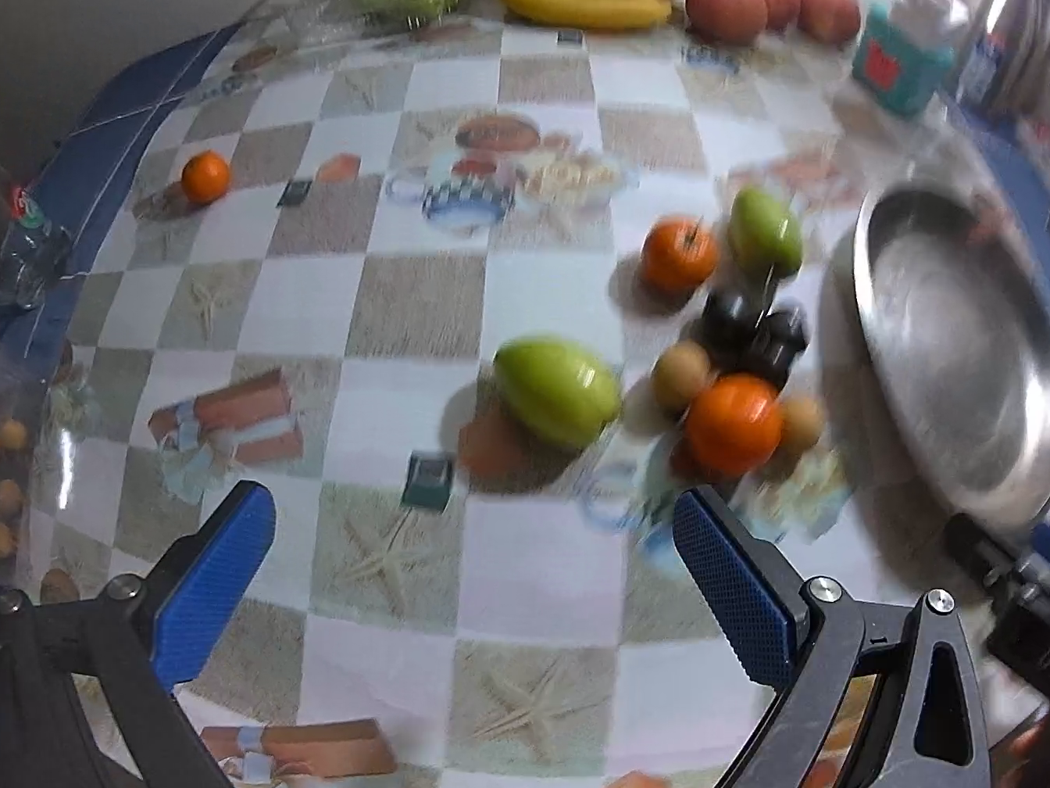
the big green fruit at (550, 381) to the small orange at (208, 176) dist = 10.5 in
distance from camera to the big green fruit at (550, 381) = 7.0 in
the big green fruit at (550, 381) - width = 1.9 in
